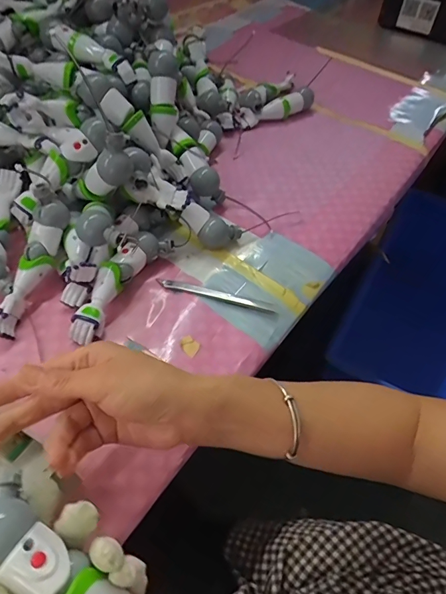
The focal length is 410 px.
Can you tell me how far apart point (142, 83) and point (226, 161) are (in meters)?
0.154

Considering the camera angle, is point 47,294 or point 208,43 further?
point 208,43

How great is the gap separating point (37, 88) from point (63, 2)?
12.3 cm

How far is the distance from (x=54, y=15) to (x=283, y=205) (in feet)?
1.283

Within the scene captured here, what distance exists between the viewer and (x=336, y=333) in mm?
1236

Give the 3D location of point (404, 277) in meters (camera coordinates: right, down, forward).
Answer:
(0.457, -0.049, 1.042)

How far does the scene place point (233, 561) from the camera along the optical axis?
47.7 centimetres

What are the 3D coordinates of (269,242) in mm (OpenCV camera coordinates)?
(57, -66, 502)

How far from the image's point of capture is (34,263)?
0.423m

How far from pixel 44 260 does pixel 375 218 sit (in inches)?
16.61

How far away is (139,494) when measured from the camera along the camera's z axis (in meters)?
0.335

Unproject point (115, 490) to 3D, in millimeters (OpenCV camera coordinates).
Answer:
(-86, 155, 331)

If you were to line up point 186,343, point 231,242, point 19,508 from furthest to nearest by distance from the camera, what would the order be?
point 231,242, point 186,343, point 19,508

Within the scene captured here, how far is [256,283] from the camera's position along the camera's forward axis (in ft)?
1.533

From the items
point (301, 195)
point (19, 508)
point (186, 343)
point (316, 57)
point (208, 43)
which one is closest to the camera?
point (19, 508)

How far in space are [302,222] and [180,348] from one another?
9.47 inches

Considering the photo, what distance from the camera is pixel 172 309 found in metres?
0.439

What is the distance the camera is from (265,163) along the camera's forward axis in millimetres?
618

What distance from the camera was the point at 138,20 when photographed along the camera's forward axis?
21.60 inches

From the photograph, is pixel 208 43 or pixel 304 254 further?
pixel 208 43

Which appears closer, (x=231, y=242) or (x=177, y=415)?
(x=177, y=415)

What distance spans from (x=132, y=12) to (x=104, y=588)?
2.034 ft

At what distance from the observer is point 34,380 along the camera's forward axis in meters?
0.270
